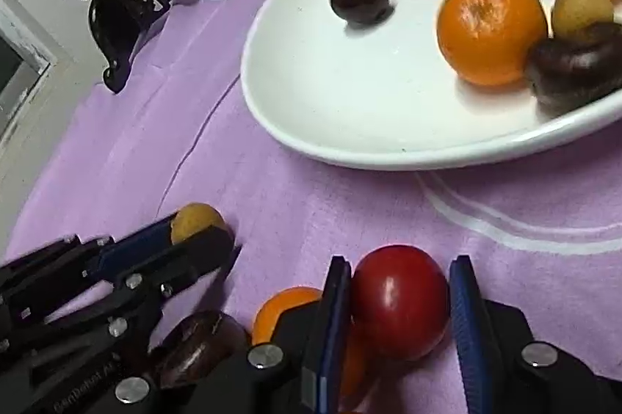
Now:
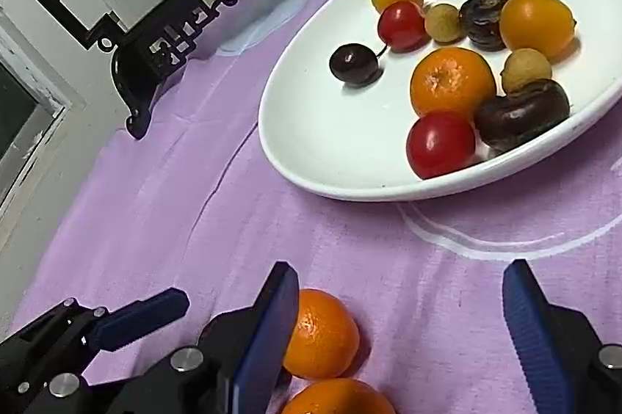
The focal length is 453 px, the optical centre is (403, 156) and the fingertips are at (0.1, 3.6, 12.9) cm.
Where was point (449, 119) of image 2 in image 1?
[491, 66]
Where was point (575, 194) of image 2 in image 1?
out of view
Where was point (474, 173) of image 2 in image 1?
[528, 136]
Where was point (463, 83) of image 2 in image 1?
[512, 19]
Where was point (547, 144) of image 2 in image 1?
out of view
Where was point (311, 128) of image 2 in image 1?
[306, 76]
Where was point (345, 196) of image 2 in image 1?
[350, 162]
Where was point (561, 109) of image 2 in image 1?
out of view
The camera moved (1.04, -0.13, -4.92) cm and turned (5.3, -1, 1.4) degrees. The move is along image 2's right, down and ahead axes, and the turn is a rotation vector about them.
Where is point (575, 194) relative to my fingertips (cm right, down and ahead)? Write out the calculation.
In image 1: out of view, so can't triangulate
Estimated depth ~ 17.8 cm
Right of the camera ~ 7.1 cm
Down from the camera ~ 1.6 cm
From the fingertips = (right, down, depth) - fingertips = (7.1, 1.6, 17.8) - (0.1, 3.6, 12.9) = (7.0, -2.0, 4.9) cm
Would the fingertips close on that exact spot? no
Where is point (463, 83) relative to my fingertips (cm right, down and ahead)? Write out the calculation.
In image 1: (512, 19)
Lens distortion: small
Corrected for the turn = (512, 19) rotated by (-5.3, 1, -1.4) degrees = (515, 60)
Parallax in x = 515 - 463 = 52 px
Pixels from centre = 515 - 403 = 112 px
Depth = (focal length * move right - pixels from centre * move ahead) / parallax = (453 * 1.04 - 112 * (-4.92)) / 52 = (471.12 - (-551.04)) / 52 = 1022.16 / 52 = 19.7 cm
Right of the camera = (x - centre x) * depth / focal length = (463 - 403) * 19.7 / 453 = 2.6 cm
Down from the camera = (y - centre y) * depth / focal length = (83 - 156) * 19.7 / 453 = -3.2 cm
From the fingertips = (right, down, depth) - fingertips = (2.6, -3.2, 19.7) - (0.1, 3.6, 12.9) = (2.5, -6.8, 6.8) cm
Would the fingertips close on that exact spot? no
